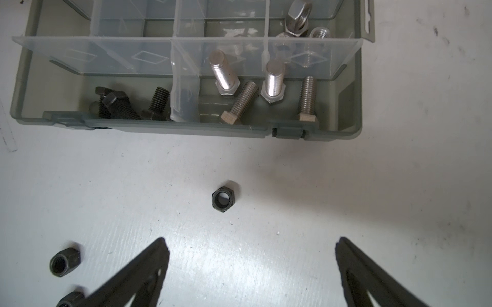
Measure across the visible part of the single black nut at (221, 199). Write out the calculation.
Real size ≈ 2.4 cm
Edge pixels: (213, 207), (232, 190)
Size in the image = √((232 − 213)² + (207 − 190)²) = 25 px
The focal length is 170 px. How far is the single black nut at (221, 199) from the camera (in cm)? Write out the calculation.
Distance = focal length × real size ÷ size in the image = 170 × 2.4 ÷ 25 = 16.3 cm
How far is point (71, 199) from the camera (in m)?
0.187
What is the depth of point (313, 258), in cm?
16.6
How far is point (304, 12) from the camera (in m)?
0.162
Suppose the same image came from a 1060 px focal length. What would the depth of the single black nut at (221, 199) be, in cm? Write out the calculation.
Distance = focal length × real size ÷ size in the image = 1060 × 2.4 ÷ 25 = 101.8 cm
